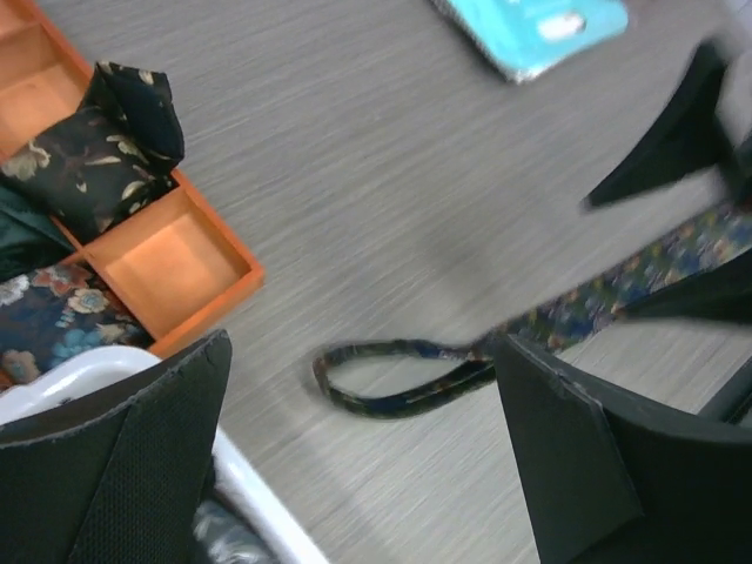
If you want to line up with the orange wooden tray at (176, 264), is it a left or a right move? Easy: left.
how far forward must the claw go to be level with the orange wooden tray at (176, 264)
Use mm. I'd say 172 mm.
